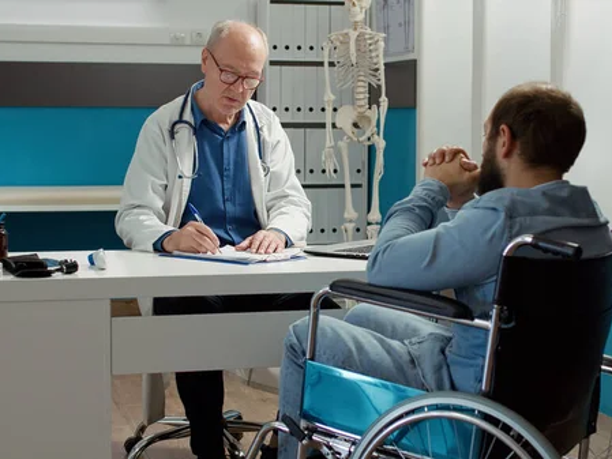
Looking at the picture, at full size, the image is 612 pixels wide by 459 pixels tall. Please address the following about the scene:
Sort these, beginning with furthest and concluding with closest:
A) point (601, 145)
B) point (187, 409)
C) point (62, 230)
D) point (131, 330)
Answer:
1. point (62, 230)
2. point (601, 145)
3. point (187, 409)
4. point (131, 330)

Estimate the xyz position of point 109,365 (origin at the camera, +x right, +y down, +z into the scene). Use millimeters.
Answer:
(-386, 268, 2023)

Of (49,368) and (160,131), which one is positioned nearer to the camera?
(49,368)

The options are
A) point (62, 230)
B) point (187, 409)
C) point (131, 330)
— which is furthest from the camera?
point (62, 230)

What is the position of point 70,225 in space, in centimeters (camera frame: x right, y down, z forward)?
(-121, -2, 529)

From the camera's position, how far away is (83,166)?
5224mm

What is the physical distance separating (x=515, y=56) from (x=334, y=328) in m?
2.30

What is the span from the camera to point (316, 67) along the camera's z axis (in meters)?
5.09

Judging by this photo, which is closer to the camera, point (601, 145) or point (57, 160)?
point (601, 145)

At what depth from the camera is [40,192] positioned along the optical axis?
15.4 ft

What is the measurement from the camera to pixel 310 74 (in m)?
5.09

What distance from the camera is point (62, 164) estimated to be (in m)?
5.19

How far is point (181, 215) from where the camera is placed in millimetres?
2771

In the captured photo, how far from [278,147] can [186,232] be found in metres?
0.58

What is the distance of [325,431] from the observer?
1.81m

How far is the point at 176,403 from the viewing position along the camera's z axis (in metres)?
3.59

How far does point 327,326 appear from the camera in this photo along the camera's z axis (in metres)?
1.86

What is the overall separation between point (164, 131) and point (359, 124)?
6.04ft

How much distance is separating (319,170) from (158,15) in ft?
3.78

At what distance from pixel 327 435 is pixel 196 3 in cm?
385

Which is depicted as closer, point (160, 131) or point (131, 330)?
point (131, 330)

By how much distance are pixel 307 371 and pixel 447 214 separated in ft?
1.41

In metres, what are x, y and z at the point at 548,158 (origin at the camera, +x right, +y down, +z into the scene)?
(0.41, -0.12, 1.72)
